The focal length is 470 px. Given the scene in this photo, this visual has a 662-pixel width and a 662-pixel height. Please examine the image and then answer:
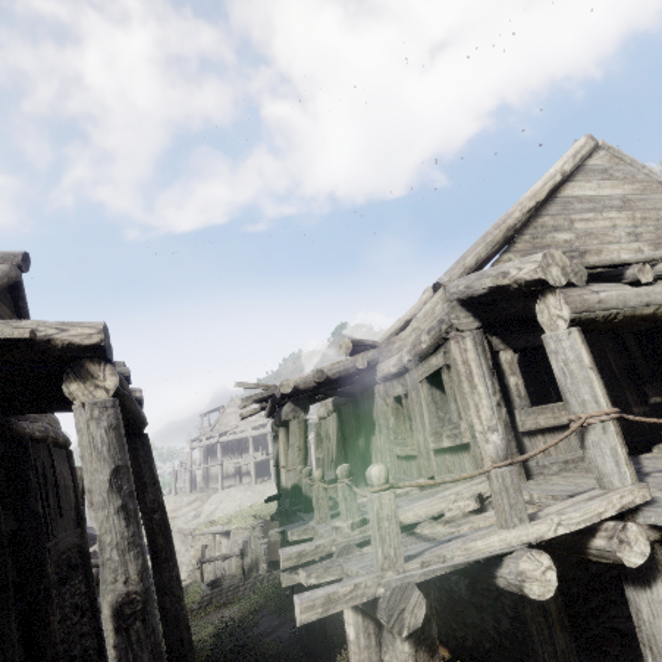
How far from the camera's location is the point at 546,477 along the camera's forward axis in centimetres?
642

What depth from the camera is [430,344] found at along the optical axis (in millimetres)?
7969

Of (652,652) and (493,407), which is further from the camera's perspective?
(493,407)

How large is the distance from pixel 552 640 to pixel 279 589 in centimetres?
893

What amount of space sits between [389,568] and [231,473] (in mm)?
49527

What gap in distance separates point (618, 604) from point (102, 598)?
6.20 metres

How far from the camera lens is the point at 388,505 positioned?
153 inches

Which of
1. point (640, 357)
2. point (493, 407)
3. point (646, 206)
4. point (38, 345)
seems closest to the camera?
point (38, 345)

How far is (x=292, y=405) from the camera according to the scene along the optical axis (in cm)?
1111

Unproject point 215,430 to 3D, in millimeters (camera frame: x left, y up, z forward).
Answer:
(12053, -10586, 53083)

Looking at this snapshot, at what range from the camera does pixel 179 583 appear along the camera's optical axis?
930cm

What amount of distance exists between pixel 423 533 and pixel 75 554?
1064 cm

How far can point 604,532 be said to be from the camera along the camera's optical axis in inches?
153

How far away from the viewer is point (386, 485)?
3.97 meters

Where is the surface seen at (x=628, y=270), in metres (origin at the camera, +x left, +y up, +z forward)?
(-3.81, 0.76, 5.55)

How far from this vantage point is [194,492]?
50.6m

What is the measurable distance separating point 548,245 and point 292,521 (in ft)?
24.0

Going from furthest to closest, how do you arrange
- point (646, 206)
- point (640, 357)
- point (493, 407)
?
point (646, 206) → point (640, 357) → point (493, 407)

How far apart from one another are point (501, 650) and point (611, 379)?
4.33 m

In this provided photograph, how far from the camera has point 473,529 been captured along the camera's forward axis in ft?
17.2

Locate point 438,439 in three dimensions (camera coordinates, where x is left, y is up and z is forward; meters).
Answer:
(-1.84, -1.82, 7.88)

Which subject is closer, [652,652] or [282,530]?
[652,652]

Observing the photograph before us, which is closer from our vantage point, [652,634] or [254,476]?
[652,634]
